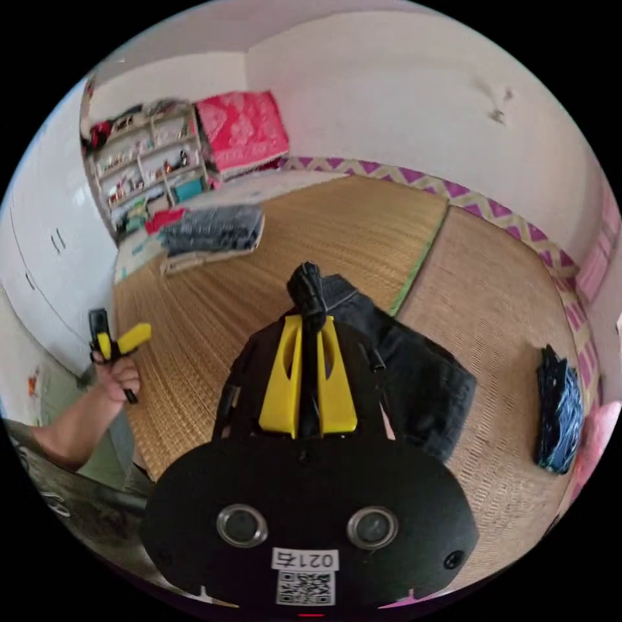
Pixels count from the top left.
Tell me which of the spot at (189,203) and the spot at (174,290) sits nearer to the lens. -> the spot at (174,290)
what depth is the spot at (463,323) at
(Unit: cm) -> 41.8 centimetres
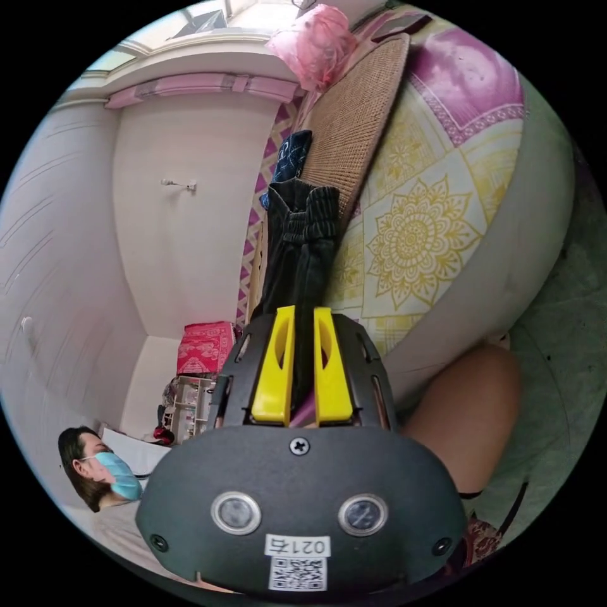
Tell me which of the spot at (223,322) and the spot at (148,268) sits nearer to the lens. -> the spot at (148,268)
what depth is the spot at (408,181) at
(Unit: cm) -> 11.2 centimetres
